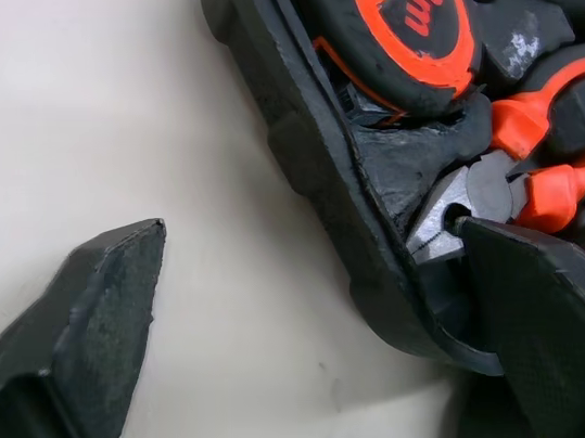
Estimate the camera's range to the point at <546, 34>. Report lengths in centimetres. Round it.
17 cm.

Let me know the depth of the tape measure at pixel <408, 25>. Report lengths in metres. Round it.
0.12 m.

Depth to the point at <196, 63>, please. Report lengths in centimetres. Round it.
12 cm.

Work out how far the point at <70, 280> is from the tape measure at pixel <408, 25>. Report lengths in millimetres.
105 mm.

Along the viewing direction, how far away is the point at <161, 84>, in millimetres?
117 mm.

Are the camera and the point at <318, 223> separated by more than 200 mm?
No.

